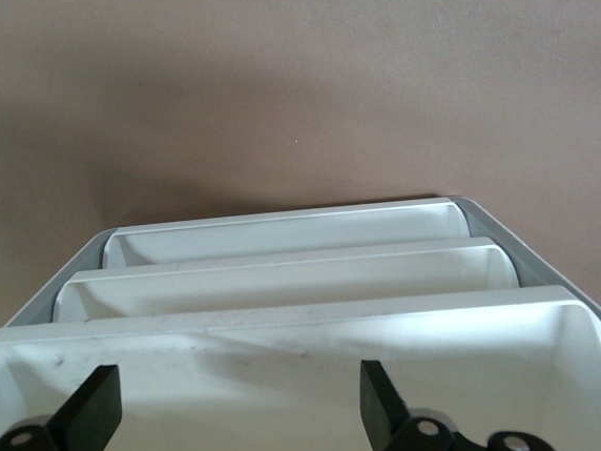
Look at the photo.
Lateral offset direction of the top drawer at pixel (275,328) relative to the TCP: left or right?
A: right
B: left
A
